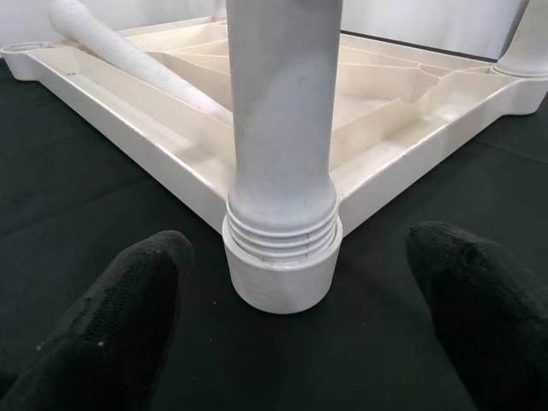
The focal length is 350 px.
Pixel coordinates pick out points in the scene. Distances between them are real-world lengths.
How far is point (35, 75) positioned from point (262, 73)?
400 millimetres

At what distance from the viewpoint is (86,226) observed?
209 millimetres

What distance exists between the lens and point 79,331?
5.7 centimetres

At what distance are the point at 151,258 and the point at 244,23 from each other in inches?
2.62

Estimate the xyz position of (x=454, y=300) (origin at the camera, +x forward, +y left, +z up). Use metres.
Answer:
(0.076, -0.039, -0.021)

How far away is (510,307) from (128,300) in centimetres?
7.1

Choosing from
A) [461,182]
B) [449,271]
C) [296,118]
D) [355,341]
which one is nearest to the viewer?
[449,271]

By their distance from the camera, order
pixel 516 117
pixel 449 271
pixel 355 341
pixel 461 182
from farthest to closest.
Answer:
pixel 516 117
pixel 461 182
pixel 355 341
pixel 449 271

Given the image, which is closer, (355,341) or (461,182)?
(355,341)

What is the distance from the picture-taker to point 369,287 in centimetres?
17.0

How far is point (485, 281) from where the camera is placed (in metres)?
0.068

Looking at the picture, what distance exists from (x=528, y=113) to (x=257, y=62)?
34.5 cm

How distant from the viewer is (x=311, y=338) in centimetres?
15.0

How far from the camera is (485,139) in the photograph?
294 millimetres

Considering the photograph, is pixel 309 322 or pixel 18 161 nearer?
pixel 309 322

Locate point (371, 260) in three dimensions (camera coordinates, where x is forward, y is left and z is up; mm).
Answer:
(184, -50, -30)

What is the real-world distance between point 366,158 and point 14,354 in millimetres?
238

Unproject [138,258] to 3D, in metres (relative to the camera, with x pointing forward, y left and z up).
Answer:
(0.076, 0.030, -0.012)

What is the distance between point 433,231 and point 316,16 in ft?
0.212

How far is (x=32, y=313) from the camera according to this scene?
0.162m

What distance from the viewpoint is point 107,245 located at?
0.644ft

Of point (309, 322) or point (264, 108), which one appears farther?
point (309, 322)

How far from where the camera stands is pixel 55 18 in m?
0.373
